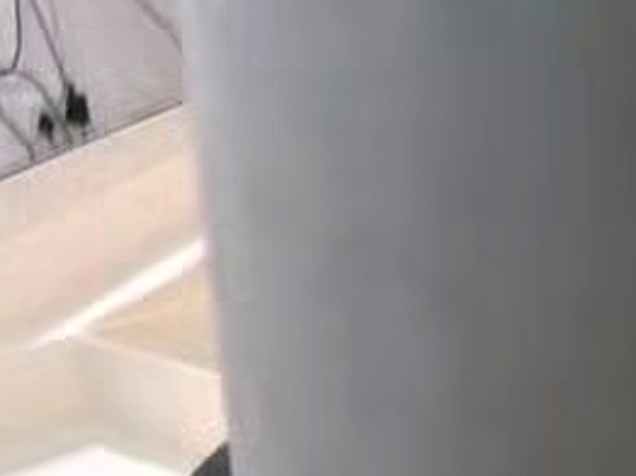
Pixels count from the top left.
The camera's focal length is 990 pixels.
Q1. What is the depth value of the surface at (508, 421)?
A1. Roughly 4.7 cm from the viewpoint.

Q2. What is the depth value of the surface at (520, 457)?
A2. Roughly 4.7 cm from the viewpoint.

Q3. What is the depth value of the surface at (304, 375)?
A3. Roughly 5.2 cm from the viewpoint.

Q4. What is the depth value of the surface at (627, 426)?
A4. Roughly 4.5 cm from the viewpoint.

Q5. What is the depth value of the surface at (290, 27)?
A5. Roughly 4.6 cm from the viewpoint.

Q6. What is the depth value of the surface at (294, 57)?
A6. Roughly 4.7 cm from the viewpoint.

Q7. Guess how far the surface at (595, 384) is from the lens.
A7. It's roughly 4.5 cm from the lens.

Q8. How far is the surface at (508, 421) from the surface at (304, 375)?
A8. Roughly 1.2 cm.

